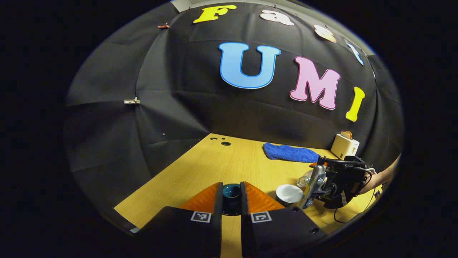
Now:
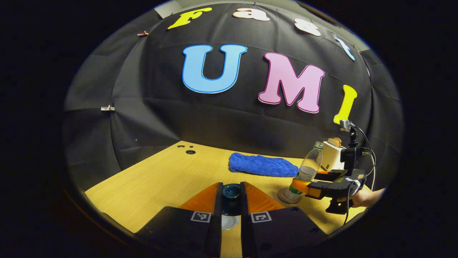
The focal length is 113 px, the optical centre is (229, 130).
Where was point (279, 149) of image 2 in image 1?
[301, 140]
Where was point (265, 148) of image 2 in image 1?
[289, 140]
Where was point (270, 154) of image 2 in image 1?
[294, 145]
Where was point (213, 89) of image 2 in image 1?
[251, 85]
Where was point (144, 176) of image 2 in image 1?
[194, 170]
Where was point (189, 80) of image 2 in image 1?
[227, 75]
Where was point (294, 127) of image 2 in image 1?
[315, 122]
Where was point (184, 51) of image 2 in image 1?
[220, 46]
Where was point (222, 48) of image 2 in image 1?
[258, 48]
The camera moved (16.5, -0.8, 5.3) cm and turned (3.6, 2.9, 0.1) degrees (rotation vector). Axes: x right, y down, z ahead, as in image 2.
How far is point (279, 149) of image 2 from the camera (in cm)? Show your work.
Same point in image 1: (301, 140)
Lens distortion: too large to triangulate
Depth ≈ 61.1 cm
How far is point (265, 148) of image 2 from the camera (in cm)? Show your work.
Same point in image 1: (289, 140)
Lens distortion: too large to triangulate
Depth ≈ 62.2 cm
